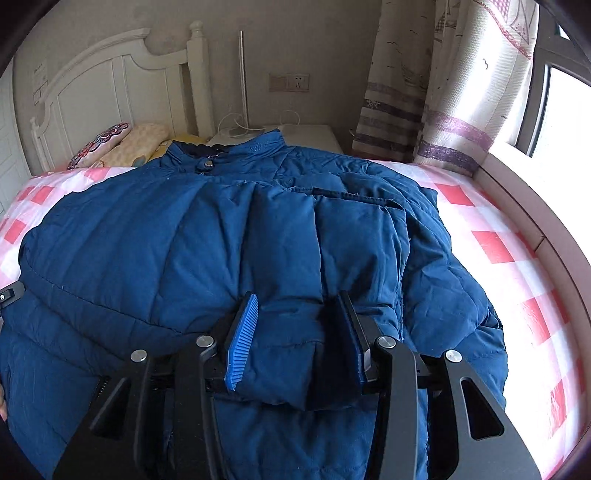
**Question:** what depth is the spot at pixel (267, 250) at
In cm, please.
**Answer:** 12.6

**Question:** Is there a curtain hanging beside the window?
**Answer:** Yes, a patterned curtain hangs beside the window.

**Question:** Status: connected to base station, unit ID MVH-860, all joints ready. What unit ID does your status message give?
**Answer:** MVH-860

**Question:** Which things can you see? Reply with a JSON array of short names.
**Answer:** ["blue quilted garment", "bed", "checked sheet", "headboard", "pillows", "curtain", "window", "wall socket", "white cable", "gripper jaws"]

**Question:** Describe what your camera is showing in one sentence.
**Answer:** Two black gripper jaws with blue pads are at a quilted blue garment spread over a bed with a checked sheet, with a headboard, pillows, a curtain and a window behind it.

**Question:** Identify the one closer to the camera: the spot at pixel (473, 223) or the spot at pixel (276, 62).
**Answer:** spot at pixel (473, 223)

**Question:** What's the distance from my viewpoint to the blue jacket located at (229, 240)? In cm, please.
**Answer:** 13.1

